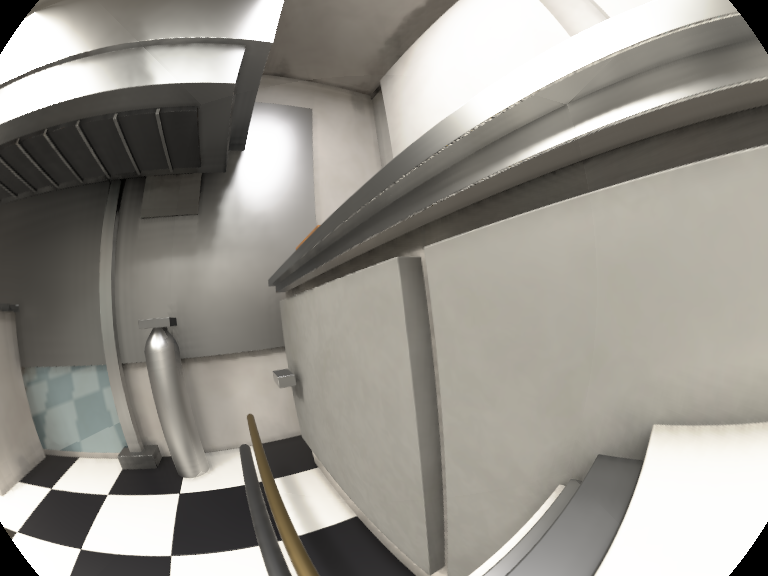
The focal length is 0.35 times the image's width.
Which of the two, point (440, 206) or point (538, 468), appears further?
point (440, 206)

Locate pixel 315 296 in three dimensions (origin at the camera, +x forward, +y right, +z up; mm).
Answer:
(625, -161, -20)

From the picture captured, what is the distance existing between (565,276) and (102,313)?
165.9cm

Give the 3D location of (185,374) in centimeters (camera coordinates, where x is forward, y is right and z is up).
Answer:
(109.9, -103.5, -45.1)

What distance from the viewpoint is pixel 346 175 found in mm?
1740

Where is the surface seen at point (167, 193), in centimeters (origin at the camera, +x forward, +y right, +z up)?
(107.8, -117.5, 51.3)

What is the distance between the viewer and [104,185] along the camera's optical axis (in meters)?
0.86

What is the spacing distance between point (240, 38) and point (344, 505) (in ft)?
5.75

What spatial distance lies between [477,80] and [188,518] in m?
2.15

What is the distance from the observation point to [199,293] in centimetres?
116.8

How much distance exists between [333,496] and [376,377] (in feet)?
2.62

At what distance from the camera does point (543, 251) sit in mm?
175

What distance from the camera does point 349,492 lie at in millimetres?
593

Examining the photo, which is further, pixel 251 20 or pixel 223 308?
pixel 223 308

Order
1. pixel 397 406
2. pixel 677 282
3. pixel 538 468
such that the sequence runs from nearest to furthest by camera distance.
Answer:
pixel 677 282 → pixel 538 468 → pixel 397 406

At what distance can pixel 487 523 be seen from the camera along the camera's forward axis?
213mm

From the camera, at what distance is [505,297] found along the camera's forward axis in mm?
208

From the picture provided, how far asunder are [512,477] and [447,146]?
12.28 inches

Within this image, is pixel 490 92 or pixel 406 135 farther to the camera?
pixel 406 135

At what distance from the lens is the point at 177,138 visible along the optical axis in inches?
29.20

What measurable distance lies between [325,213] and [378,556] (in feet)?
5.60

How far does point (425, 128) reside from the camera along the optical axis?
1255mm

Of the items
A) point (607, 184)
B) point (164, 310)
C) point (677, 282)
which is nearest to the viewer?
point (677, 282)
